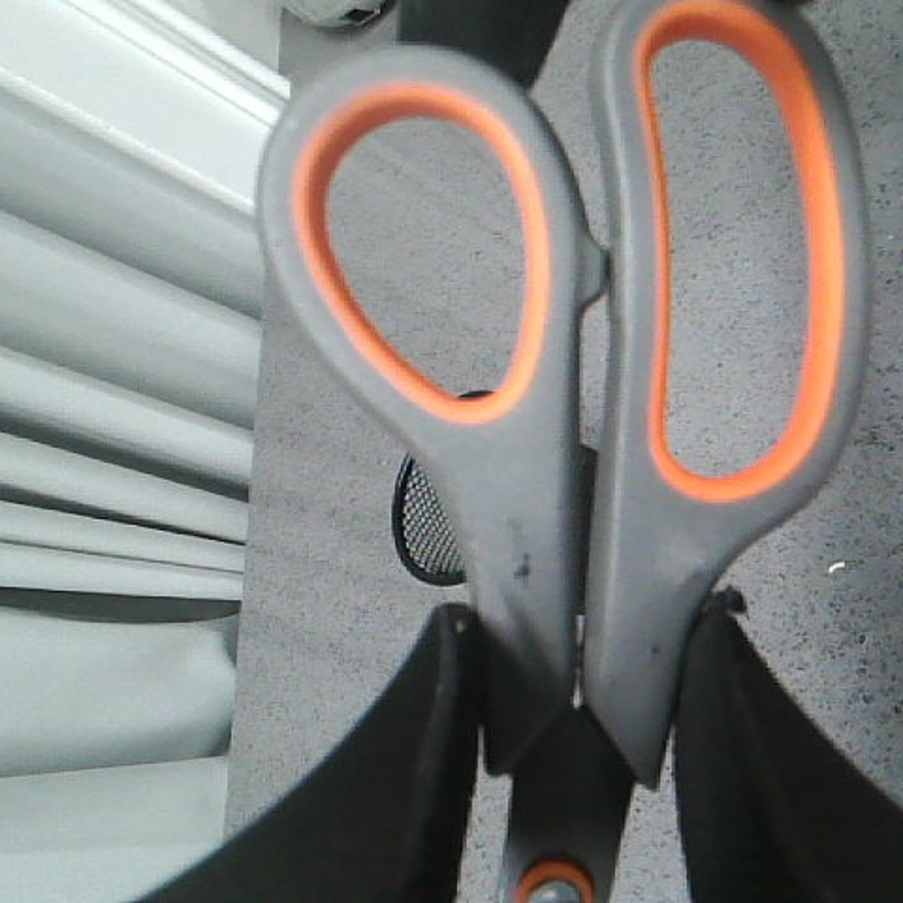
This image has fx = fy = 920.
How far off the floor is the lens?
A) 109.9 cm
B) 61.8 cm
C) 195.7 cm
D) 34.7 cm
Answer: D) 34.7 cm
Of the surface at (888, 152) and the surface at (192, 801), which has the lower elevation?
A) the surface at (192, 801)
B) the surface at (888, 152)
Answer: B) the surface at (888, 152)
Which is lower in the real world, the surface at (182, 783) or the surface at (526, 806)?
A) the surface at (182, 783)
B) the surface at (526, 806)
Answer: A) the surface at (182, 783)
